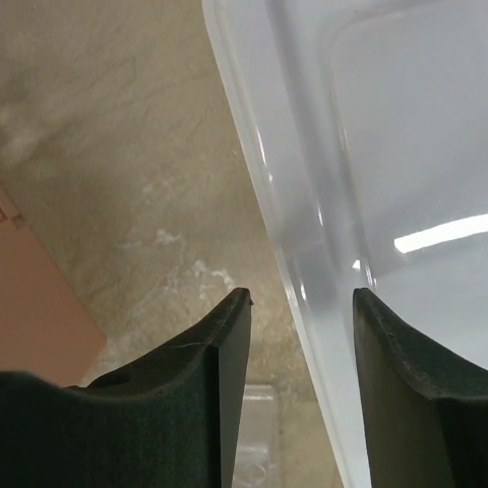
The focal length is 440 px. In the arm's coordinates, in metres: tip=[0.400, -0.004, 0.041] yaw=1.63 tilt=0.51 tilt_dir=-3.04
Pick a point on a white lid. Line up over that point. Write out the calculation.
White lid: pixel (379, 88)
Going straight down, the gripper lands at: (303, 265)
Gap right in the picture ~ 0.026 m
Gap up in the picture ~ 0.066 m
Picture right, in the arm's axes = (cos(yaw), sin(yaw)) = (cos(1.63), sin(1.63)) = (-0.059, 0.998)
Picture up, in the arm's axes = (-sin(yaw), cos(yaw)) = (-0.998, -0.059)
Move = gap right * picture right + gap up * picture up = 0.026 * (-0.059, 0.998) + 0.066 * (-0.998, -0.059) = (-0.067, 0.022) m
New position = tip + move = (0.400, -0.004) + (-0.067, 0.022) = (0.333, 0.018) m
Distance to move = sqrt((-0.067)**2 + 0.022**2) = 0.071 m
Lined up before moving (within 0.02 m)? 0.071 >= 0.02, so no
